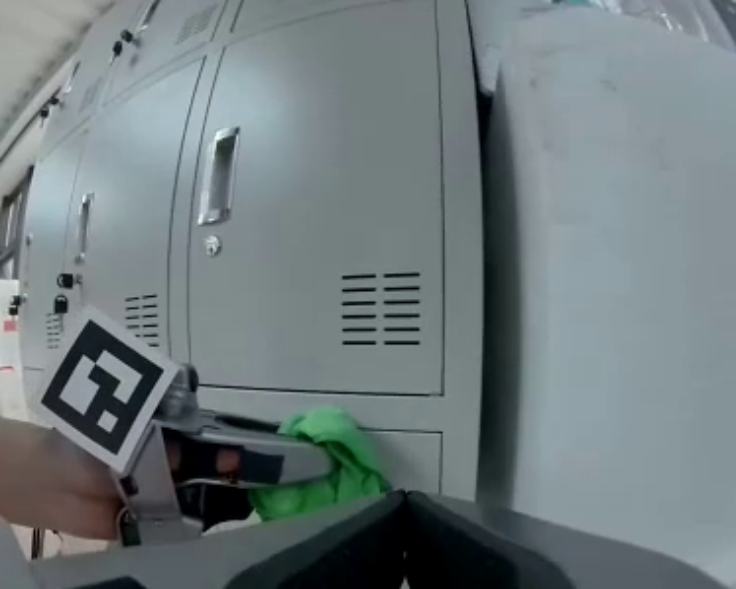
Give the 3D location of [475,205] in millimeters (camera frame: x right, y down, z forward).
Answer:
(86, -75, 234)

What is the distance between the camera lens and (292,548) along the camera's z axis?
59mm

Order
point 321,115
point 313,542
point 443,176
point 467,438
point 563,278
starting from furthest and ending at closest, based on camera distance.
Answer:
1. point 321,115
2. point 443,176
3. point 467,438
4. point 563,278
5. point 313,542

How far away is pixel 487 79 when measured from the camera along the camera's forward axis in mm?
327

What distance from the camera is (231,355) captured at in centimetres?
28.4

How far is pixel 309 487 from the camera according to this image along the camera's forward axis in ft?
0.59

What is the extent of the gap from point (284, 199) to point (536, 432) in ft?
1.01

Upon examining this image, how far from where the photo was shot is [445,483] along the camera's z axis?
8.46 inches

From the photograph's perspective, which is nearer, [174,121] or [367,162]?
[367,162]

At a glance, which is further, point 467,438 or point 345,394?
point 345,394

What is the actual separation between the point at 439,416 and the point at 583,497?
5.15 inches

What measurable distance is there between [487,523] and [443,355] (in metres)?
0.17

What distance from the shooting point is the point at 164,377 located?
13.9cm

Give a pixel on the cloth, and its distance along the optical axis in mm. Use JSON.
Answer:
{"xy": [353, 473], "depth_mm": 192}

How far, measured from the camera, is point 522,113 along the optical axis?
8.22 inches

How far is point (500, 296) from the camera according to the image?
275mm

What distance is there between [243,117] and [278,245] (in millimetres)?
166

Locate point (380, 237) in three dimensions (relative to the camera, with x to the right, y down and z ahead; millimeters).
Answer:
(10, -48, 254)
